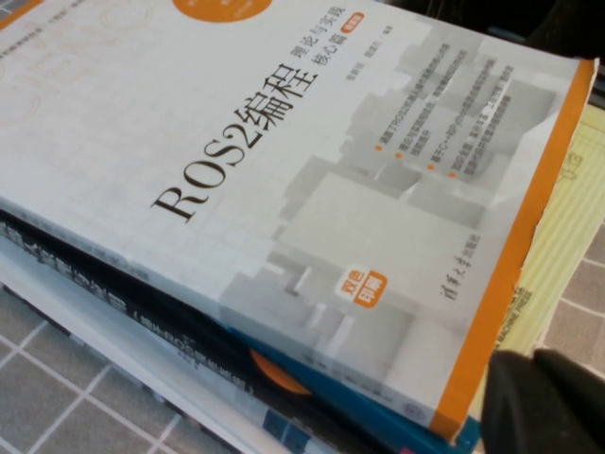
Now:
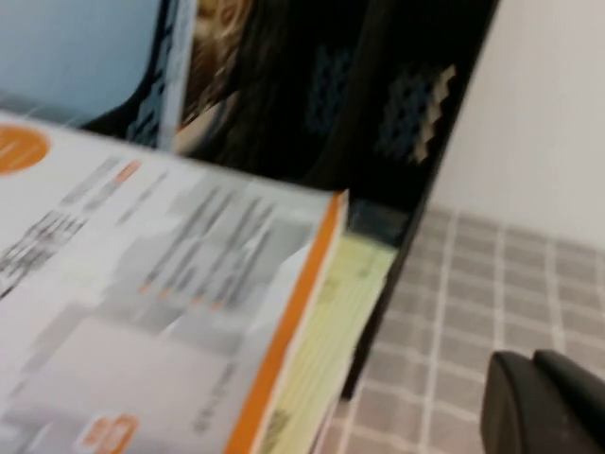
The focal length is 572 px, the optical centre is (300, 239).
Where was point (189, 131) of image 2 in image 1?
out of view
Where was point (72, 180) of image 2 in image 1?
[300, 29]
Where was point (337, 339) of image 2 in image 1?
[580, 222]
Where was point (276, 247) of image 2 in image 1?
[517, 115]
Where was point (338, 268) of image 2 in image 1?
[580, 143]
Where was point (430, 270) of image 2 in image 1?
out of view
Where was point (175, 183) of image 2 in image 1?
[403, 37]
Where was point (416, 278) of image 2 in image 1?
out of view
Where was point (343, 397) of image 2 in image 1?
hidden
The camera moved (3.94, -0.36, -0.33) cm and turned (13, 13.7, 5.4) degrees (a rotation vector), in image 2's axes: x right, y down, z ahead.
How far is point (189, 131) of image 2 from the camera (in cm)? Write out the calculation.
Match in image 1: out of view, so can't triangulate
Estimated depth ≈ 44.2 cm
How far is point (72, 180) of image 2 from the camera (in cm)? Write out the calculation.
Match in image 1: (300, 29)
Lens distortion: small
Corrected for the turn = (300, 29) rotated by (-13, -13.7, -5.4) degrees = (150, 171)
Parallax in x = 150 - 72 = 78 px
Pixels from centre = 150 - 300 = -150 px
Depth = (focal length · move right - pixels from centre · move ahead) / parallax = (572 · 3.94 - (-150) · (-0.33)) / 78 = (2253.68 - 49.5) / 78 = 2204.18 / 78 = 28.3 cm
